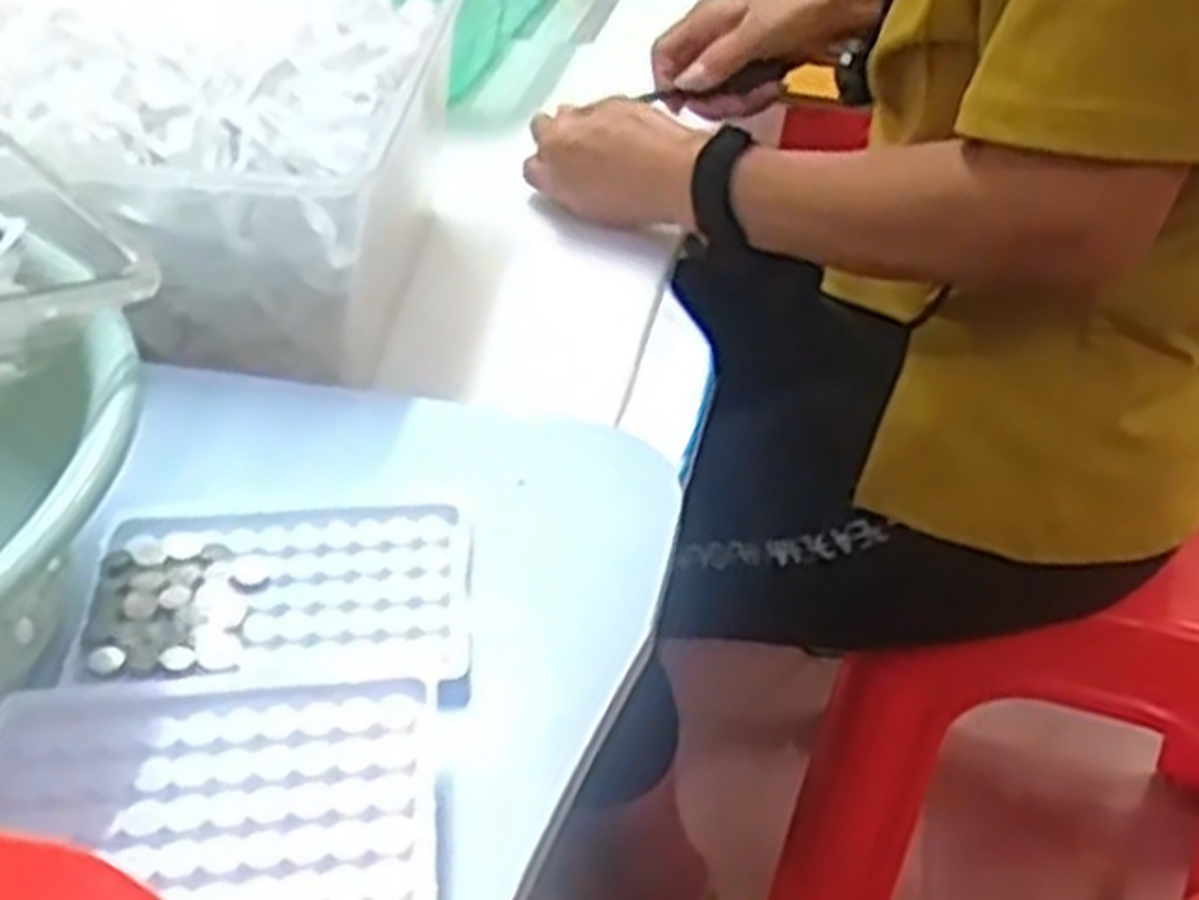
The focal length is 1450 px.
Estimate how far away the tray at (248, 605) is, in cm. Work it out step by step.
Opposite edges: (92, 595), (468, 597)
True size ≈ 13.3 cm
Size in pixels = sqrt((468 - 92)^2 + (597 - 595)^2) = 376 px
Depth = focal length * true size / size in pixels = 1450 * 13.3 / 376 = 51.3 cm
